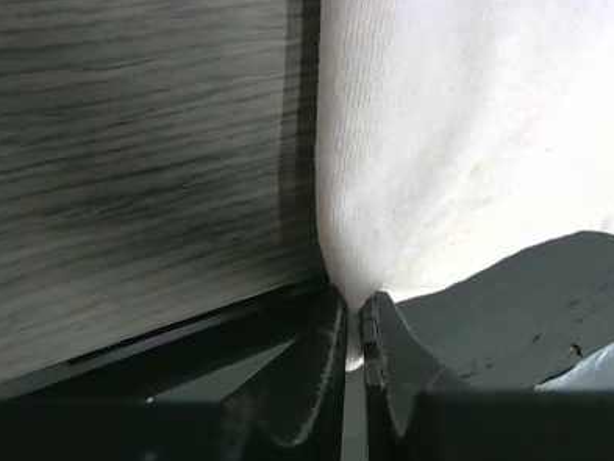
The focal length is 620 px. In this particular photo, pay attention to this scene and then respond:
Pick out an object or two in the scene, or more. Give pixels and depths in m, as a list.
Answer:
- white cloth [527, 80]: 0.132 m

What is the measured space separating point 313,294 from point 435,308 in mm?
51

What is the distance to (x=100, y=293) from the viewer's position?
0.381 ft

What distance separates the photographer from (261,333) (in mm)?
149

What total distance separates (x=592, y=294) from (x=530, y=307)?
0.045 metres

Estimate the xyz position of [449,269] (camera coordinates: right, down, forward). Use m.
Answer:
(0.038, 0.010, 0.160)

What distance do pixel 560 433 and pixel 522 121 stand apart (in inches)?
4.70

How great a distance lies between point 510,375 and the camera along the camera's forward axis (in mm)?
251

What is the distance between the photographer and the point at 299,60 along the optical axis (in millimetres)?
104

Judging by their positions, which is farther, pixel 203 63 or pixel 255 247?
pixel 255 247

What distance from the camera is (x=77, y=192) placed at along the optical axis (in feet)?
0.329

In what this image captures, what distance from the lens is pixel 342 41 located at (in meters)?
0.102

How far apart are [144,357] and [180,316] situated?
0.013m

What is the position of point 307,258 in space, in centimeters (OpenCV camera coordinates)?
(0.0, 0.6, 14.0)

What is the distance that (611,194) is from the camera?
0.181 metres

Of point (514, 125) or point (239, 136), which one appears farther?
point (514, 125)

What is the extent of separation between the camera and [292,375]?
91 mm
